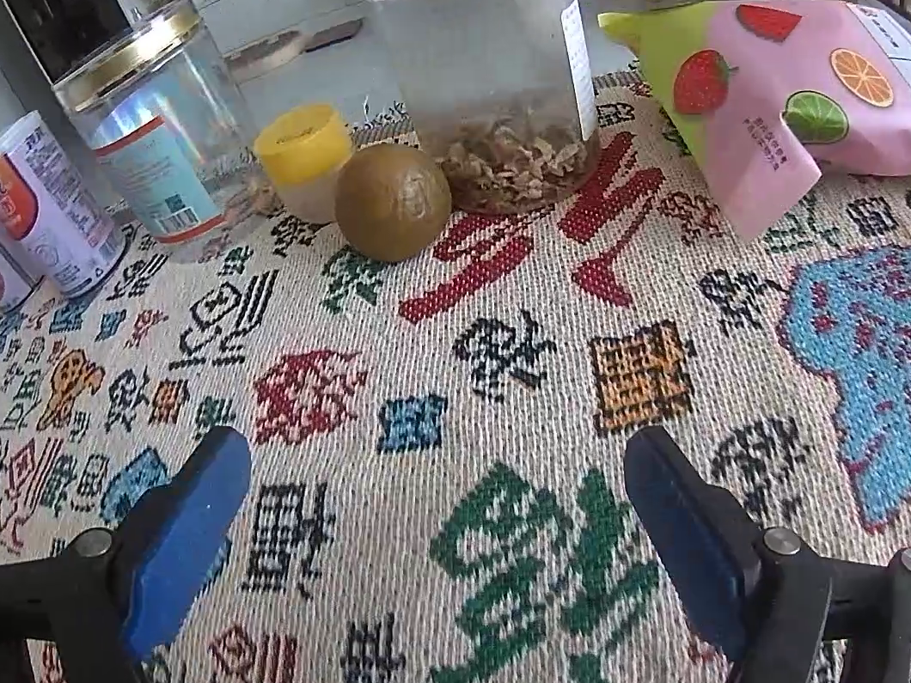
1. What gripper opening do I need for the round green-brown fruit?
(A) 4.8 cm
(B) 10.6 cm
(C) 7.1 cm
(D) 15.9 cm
A
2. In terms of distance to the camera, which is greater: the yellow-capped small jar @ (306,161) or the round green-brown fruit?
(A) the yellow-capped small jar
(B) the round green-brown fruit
A
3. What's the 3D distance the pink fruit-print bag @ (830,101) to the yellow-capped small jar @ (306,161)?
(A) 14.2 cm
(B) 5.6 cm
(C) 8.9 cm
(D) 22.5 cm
D
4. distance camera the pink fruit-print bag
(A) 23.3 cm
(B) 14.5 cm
B
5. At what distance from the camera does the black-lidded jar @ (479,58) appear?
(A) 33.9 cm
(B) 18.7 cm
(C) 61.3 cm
B
